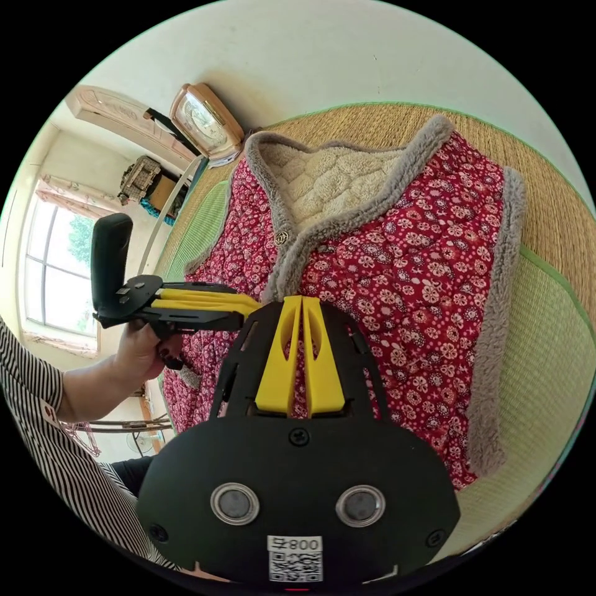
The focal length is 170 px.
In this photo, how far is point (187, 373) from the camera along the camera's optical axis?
0.793 ft

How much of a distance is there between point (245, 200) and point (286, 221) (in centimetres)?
12.2

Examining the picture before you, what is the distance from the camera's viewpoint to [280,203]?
20.4 centimetres

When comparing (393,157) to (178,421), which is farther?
(178,421)

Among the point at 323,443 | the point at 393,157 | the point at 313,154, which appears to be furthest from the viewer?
the point at 313,154

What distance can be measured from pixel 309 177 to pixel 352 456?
0.905 feet

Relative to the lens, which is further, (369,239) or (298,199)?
(298,199)

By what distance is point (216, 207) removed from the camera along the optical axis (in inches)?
14.78

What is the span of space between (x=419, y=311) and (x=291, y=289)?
110 millimetres

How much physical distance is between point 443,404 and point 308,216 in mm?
232

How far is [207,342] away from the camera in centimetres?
24.9

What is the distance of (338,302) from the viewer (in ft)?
0.476

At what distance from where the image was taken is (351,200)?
6.64 inches

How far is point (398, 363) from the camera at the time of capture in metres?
0.119

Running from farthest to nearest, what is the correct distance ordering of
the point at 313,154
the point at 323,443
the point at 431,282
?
the point at 313,154
the point at 431,282
the point at 323,443

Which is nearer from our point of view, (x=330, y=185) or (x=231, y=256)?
(x=330, y=185)

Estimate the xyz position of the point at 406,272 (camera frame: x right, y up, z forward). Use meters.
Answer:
(0.086, 0.025, 0.124)

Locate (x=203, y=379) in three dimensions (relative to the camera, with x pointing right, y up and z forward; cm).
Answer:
(-14.8, -11.6, 23.1)

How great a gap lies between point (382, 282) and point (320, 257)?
2.33 inches

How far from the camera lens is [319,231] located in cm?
15.7

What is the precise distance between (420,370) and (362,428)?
0.099 meters

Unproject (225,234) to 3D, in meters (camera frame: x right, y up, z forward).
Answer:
(-0.131, 0.121, 0.276)

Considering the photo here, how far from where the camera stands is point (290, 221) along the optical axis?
0.191 meters
